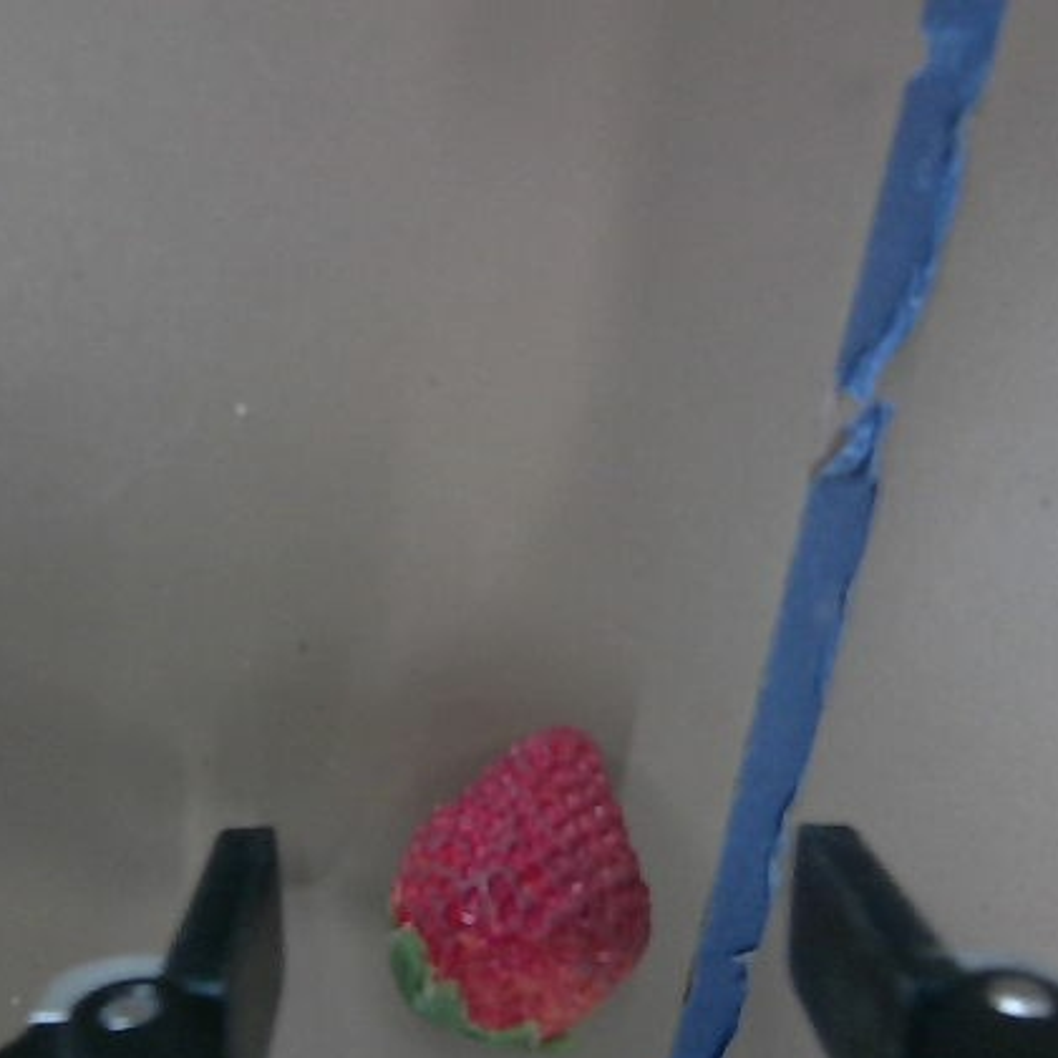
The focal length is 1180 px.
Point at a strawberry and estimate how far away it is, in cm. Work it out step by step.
Location: (517, 895)
Endpoints: (417, 1008), (618, 807)
Size in the image = √((618 - 417)² + (1008 - 807)²) = 284 px
Actual size ≈ 3.4 cm
Distance from the camera = focal length × actual size / size in the image = 1180 × 3.4 / 284 = 14.1 cm
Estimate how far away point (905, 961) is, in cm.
11.7
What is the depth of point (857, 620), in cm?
16.1
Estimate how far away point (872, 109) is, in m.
0.136
